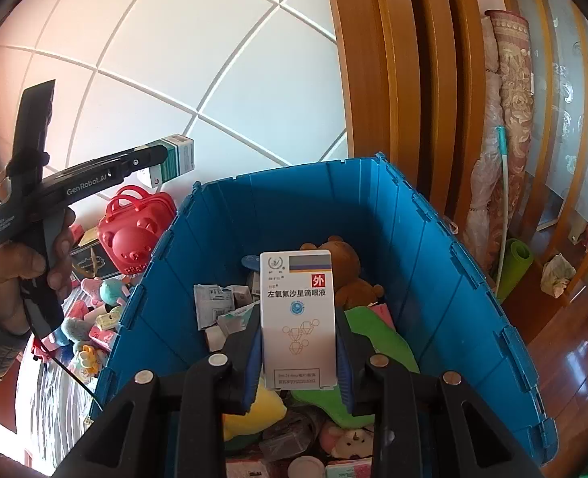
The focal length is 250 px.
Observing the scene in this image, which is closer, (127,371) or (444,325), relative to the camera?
(127,371)

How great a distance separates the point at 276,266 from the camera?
0.344 ft

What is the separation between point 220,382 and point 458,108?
92.0cm

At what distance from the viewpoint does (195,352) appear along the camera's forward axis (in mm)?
331

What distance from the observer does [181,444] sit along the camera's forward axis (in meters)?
0.038

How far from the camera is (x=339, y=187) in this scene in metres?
0.530

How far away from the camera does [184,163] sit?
239mm

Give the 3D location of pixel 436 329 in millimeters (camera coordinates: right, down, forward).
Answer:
(187, 116, 272)

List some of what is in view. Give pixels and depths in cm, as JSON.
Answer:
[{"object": "white eye-drop box", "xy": [297, 316], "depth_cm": 9.8}, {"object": "brown teddy bear", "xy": [347, 268], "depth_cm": 49.5}, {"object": "red bear-shaped case", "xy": [135, 232], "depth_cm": 65.4}, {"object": "dark gift box", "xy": [87, 260], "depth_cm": 71.5}]

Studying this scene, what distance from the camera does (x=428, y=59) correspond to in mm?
499

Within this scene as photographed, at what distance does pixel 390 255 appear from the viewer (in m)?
0.449

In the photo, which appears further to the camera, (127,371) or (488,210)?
(488,210)

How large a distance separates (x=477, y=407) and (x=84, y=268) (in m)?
1.131

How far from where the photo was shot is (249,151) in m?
0.749

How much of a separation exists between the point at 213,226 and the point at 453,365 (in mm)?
500

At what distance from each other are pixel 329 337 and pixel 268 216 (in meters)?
0.481

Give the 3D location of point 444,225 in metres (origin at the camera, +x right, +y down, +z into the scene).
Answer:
(0.188, -0.019, 0.272)

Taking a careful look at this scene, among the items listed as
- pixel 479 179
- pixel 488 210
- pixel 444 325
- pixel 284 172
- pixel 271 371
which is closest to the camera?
pixel 271 371
